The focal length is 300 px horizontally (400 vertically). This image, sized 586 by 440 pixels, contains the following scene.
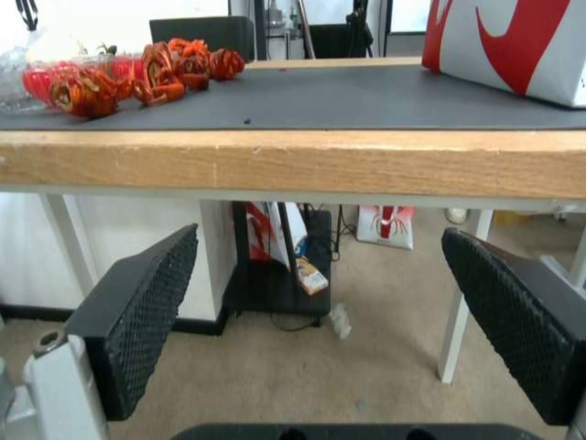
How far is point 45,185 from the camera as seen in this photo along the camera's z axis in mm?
210

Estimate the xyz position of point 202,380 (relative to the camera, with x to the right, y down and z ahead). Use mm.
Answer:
(-303, 395, 1003)

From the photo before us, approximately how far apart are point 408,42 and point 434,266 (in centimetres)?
158.9

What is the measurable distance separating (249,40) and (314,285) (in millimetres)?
749

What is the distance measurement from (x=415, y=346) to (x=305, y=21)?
2.13 metres

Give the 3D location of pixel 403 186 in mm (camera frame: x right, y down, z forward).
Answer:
(65, -17, 174)

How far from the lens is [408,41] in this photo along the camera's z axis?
7.786 ft

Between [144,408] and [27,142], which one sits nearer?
[27,142]

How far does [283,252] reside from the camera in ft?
4.25

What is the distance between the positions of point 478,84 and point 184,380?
102.4 centimetres

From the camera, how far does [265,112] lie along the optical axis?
0.803ft

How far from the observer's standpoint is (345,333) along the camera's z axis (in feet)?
3.70

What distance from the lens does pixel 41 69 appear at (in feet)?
0.80

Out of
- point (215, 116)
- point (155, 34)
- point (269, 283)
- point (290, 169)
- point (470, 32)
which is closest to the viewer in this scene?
point (290, 169)

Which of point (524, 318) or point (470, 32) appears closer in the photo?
point (524, 318)

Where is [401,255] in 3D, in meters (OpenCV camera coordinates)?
(0.557, 0.121, 1.509)

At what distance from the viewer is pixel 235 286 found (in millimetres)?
1241

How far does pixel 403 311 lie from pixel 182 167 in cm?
119.7

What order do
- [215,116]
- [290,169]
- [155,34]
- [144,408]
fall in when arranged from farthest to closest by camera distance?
[144,408] → [155,34] → [215,116] → [290,169]

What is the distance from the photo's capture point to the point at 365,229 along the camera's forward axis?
1616 millimetres

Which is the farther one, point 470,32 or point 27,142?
point 470,32

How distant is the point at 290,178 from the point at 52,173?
0.17m

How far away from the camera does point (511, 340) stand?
0.09 meters
